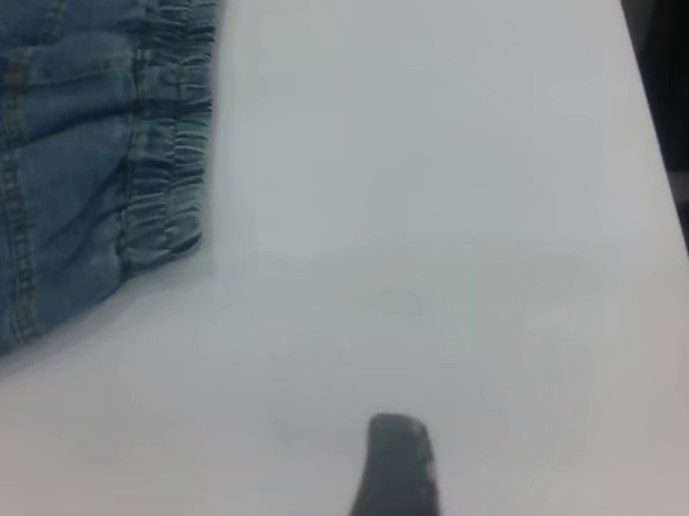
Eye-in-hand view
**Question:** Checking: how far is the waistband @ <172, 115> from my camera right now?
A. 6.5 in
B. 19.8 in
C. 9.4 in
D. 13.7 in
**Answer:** B

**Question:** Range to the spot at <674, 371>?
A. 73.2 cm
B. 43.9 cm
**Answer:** B

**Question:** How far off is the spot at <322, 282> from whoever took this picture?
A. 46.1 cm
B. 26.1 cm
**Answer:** A

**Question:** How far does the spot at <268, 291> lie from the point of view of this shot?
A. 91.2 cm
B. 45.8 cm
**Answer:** B

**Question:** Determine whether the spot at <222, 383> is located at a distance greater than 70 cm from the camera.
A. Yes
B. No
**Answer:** B

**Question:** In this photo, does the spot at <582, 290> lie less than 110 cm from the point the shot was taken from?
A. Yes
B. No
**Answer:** A

